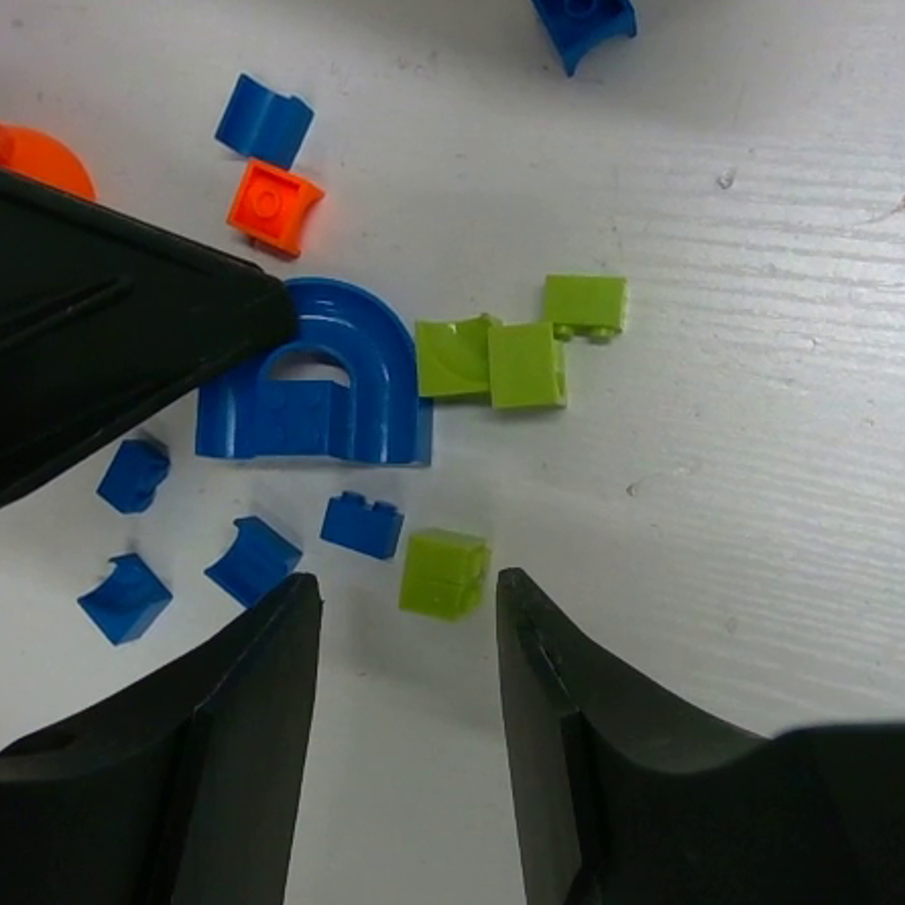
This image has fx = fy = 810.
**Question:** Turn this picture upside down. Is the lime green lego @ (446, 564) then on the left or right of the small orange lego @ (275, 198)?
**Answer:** left

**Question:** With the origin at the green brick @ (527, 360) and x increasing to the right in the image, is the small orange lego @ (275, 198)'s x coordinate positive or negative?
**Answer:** negative

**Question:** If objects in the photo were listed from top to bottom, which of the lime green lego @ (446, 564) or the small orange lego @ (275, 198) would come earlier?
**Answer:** the small orange lego

